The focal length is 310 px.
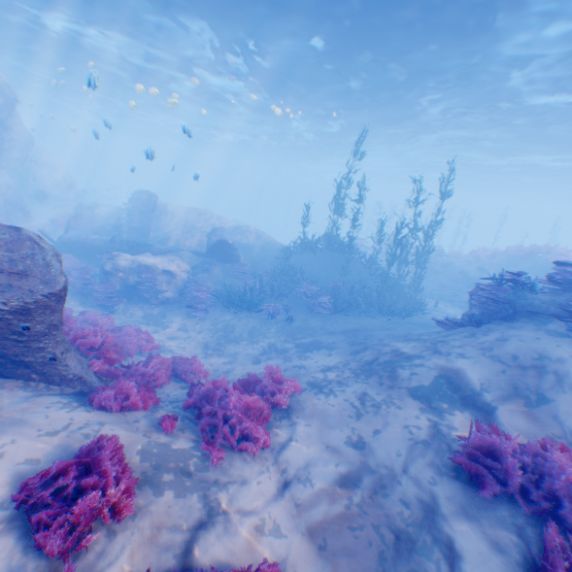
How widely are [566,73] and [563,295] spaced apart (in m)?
14.6

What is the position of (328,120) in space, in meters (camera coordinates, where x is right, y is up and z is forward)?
(3.88, 15.20, 29.42)

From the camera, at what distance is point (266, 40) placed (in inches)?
681

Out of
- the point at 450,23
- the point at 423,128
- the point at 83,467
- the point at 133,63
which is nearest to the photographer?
the point at 83,467

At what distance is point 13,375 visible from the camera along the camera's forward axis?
5.77 m

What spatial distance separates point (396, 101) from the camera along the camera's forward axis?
2271 centimetres

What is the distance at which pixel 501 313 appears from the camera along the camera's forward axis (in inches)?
343

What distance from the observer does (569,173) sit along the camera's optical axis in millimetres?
34405

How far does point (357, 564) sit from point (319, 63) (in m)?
22.5

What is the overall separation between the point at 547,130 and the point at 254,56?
21615mm

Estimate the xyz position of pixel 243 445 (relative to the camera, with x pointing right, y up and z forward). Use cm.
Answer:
(-75, -278, 529)

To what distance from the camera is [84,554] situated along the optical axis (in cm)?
299

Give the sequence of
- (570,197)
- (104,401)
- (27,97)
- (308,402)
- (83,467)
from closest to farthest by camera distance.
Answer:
(83,467), (104,401), (308,402), (27,97), (570,197)

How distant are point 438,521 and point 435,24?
18.0 meters

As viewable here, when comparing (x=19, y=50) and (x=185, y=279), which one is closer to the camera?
(x=185, y=279)

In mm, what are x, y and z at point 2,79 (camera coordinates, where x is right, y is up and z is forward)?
(-18420, 13370, 20040)

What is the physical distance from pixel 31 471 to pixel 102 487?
99cm

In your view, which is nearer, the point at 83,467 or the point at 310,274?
the point at 83,467

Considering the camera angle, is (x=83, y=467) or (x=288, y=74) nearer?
(x=83, y=467)

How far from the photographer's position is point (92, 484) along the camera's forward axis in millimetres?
3175

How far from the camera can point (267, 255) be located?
64.3 ft

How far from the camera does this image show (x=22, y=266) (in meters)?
5.72

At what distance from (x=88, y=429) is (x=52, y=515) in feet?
5.81
